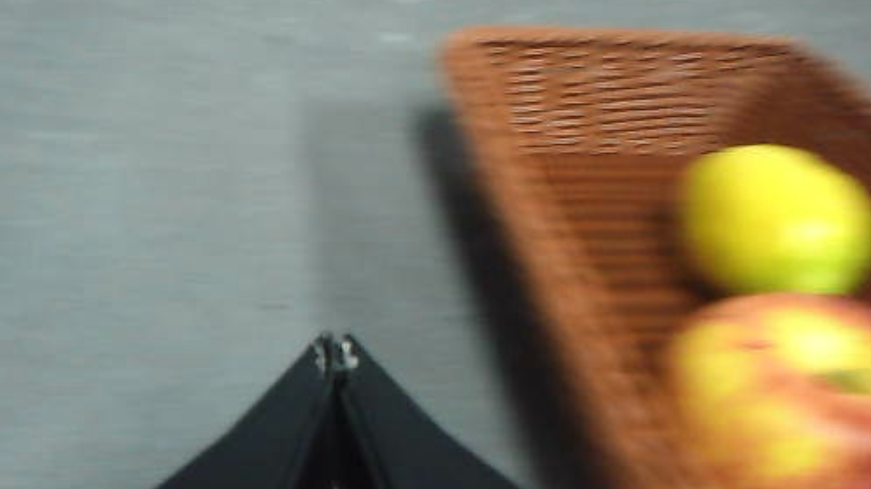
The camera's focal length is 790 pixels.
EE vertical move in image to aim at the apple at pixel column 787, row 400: Down
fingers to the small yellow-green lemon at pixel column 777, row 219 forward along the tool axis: 14.0 cm
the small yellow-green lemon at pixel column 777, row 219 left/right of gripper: Right
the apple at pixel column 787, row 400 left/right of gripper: Right
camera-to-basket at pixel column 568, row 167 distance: 38.3 cm
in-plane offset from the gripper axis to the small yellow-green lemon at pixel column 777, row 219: 15.2 cm right, 3.1 cm down
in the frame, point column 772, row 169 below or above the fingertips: Above
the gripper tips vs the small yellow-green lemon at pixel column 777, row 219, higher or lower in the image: Lower
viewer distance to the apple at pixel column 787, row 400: 21.7 cm
